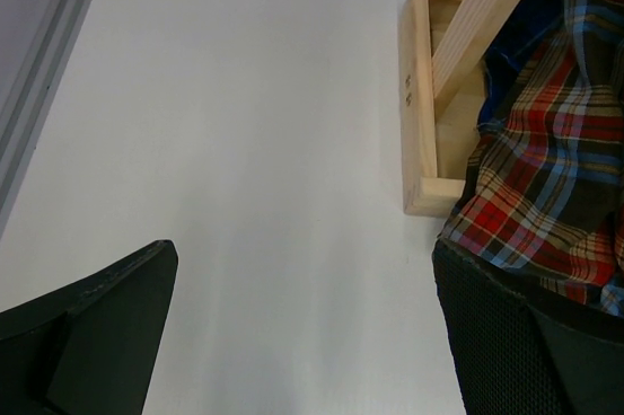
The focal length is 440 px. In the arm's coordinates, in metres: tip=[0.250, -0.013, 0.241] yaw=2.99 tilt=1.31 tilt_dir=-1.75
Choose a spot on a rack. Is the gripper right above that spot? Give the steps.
Rack: at (423, 103)
Going straight down, the gripper lands at: (279, 337)
Error right in the picture ≈ 0.121 m
Error up in the picture ≈ 0.194 m
Picture right, in the arm's axes = (cos(yaw), sin(yaw)) = (cos(2.99), sin(2.99)) = (-0.989, 0.151)
Picture up, in the arm's axes = (-sin(yaw), cos(yaw)) = (-0.151, -0.989)
Move = error right * picture right + error up * picture up = 0.121 * (-0.989, 0.151) + 0.194 * (-0.151, -0.989) = (-0.149, -0.174) m
Goal = tip + move = (0.250, -0.013) + (-0.149, -0.174) = (0.101, -0.187) m
Length of the move = sqrt((-0.149)^2 + (-0.174)^2) = 0.229 m
Lined up (within 0.02 m)? 0.229 >= 0.02, so no
